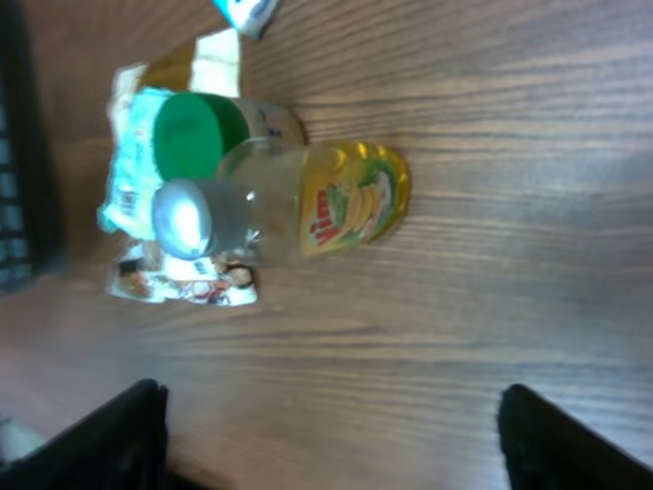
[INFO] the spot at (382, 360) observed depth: 31.5 cm
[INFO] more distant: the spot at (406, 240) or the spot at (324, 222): The spot at (406, 240)
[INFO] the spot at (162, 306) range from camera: 45.6 cm
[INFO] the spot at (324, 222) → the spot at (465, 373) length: 14.8 cm
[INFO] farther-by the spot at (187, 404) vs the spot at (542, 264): 21.5 cm
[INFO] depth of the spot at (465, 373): 28.0 cm
